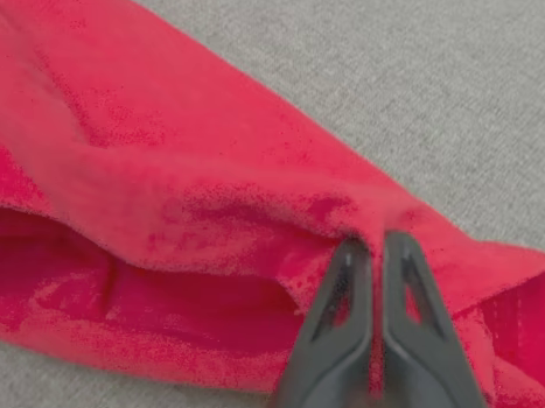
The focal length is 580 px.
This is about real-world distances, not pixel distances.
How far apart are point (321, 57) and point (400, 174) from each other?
0.214 feet

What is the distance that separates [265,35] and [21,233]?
12.5cm

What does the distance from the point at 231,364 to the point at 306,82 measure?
114 millimetres

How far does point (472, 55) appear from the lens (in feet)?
0.712

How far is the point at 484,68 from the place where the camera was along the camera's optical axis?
212 millimetres

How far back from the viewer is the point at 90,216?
12.0 cm

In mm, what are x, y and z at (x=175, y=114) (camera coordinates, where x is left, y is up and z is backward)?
(23, 22, -145)

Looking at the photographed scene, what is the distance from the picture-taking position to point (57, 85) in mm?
147

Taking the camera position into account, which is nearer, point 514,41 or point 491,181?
point 491,181

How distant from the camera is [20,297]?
14.9 centimetres

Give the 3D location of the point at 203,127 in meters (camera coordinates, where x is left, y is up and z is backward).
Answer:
(0.016, 0.018, -0.142)

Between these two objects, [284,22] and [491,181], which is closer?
[491,181]

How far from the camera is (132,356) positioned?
14.4 cm

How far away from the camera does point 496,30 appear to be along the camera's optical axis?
22.8 cm

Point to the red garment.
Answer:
[28,131]

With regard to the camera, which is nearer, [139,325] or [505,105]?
[139,325]

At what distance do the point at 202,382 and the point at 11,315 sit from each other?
0.164ft

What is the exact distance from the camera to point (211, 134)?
0.466 feet
